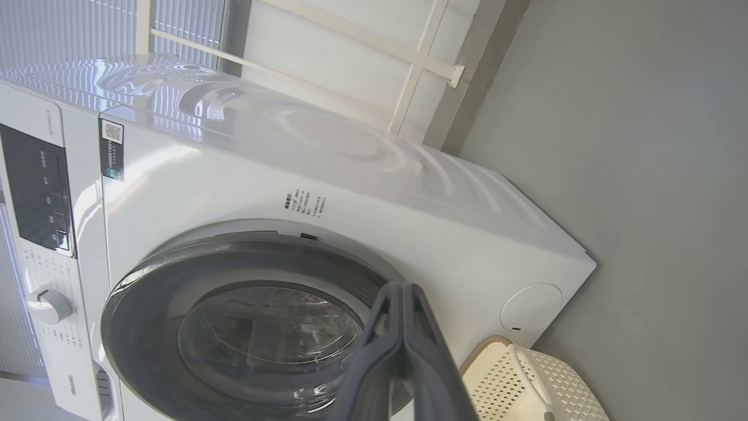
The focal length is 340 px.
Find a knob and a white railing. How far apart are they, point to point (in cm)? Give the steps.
Knob: pixel (50, 307), depth: about 42.4 cm
White railing: pixel (415, 55), depth: about 100.7 cm
Offset in the image plane: about 83.0 cm
Depth offset = 100.7 - 42.4 = 58.3 cm
Distance = sqrt(offset in the image plane^2 + depth offset^2) = sqrt(83.0^2 + 58.3^2) = 101.4 cm
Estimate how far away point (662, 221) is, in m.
0.439
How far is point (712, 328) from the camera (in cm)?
35.6
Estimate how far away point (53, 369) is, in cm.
51.3
